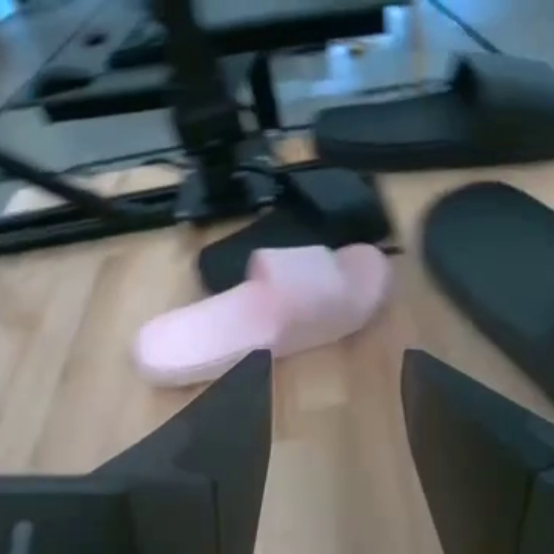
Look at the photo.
If a robot mixed up left and right and fetched what it thought was the left one of the outer pink slide near (311, 293) and the black slide near (513, 114) in this image, which would it bring, the outer pink slide near (311, 293) or the black slide near (513, 114)?
A. the black slide
B. the outer pink slide
A
Which direction, left or right, in the image should the outer pink slide near (311, 293) be carried to place it onto the black slide near (513, 114)?
A. left
B. right
B
